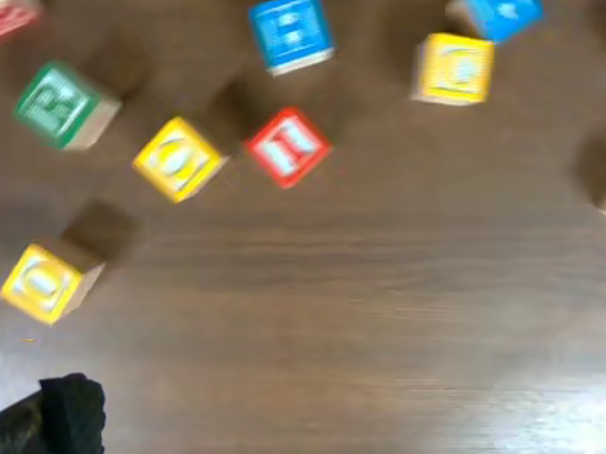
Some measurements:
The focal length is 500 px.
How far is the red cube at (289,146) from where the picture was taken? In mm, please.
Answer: 246 millimetres
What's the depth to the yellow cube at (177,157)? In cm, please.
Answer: 24.8 centimetres
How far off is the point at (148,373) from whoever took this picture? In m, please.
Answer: 0.299 metres
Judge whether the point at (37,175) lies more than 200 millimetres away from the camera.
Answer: yes
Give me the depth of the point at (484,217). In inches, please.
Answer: 11.1 inches
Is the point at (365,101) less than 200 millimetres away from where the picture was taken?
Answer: no
